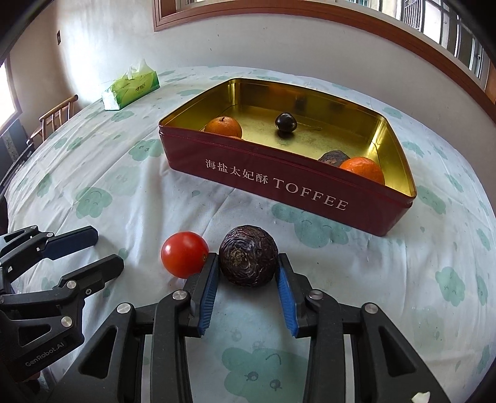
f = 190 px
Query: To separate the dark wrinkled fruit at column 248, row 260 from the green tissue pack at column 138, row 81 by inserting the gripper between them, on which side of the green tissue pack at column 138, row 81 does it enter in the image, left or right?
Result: right
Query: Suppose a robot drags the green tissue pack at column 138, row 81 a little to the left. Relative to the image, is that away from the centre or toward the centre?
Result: away from the centre
